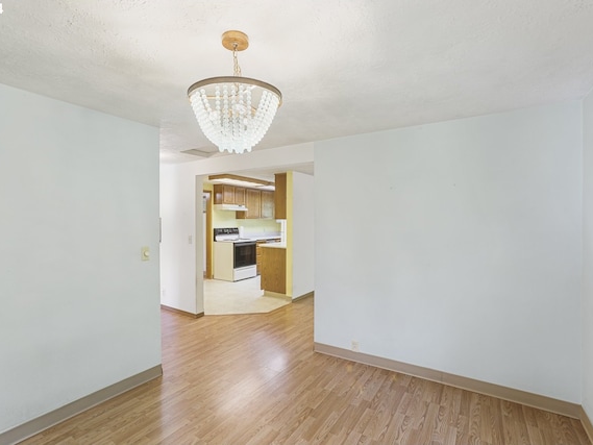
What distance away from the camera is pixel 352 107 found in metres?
2.52

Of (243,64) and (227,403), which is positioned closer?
(243,64)

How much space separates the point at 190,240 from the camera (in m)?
4.70

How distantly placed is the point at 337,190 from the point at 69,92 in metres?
2.44

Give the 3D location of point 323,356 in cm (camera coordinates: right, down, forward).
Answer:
(29, 145, 346)

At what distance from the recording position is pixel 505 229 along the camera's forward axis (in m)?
2.64

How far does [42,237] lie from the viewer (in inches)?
88.4

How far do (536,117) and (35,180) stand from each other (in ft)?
12.3

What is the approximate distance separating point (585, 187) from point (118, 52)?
124 inches

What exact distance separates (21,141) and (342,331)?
126 inches

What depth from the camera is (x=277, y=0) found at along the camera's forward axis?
4.17 feet

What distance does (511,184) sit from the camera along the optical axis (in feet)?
8.57

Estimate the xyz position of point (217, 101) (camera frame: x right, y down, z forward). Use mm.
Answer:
(-339, -516, 1359)

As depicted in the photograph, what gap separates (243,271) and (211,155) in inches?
142

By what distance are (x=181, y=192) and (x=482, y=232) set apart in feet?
12.9

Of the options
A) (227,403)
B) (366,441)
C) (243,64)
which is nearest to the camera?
(243,64)

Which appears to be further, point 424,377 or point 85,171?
point 424,377

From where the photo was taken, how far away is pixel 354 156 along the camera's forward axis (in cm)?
334

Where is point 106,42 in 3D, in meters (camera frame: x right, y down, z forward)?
(-0.93, -0.88, 1.55)

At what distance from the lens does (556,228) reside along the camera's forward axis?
2471mm

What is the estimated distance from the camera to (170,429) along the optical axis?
87.3 inches

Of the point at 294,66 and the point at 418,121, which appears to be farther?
the point at 418,121

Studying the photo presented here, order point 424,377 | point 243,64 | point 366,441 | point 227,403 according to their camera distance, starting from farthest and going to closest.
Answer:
1. point 424,377
2. point 227,403
3. point 366,441
4. point 243,64
